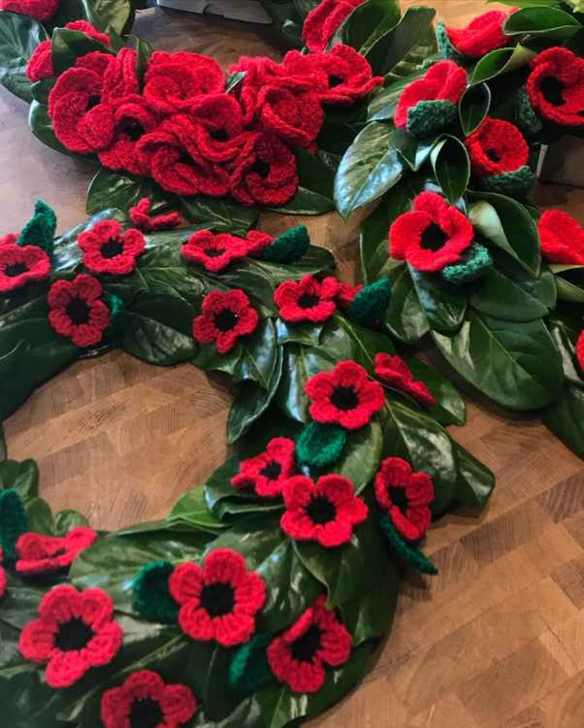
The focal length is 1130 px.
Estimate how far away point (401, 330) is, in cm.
81.9
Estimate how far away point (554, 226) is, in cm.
83.5
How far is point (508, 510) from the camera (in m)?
0.763
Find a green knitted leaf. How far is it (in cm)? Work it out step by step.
Pixel: (155, 593)
Opposite edges: (151, 562), (159, 621)
Size in the image = sqrt((159 - 151)**2 + (621 - 562)**2) = 60 px
Physical size ~ 3.5 cm
Depth = focal length * physical size / size in the image = 1130 * 3.5 / 60 = 65.9 cm
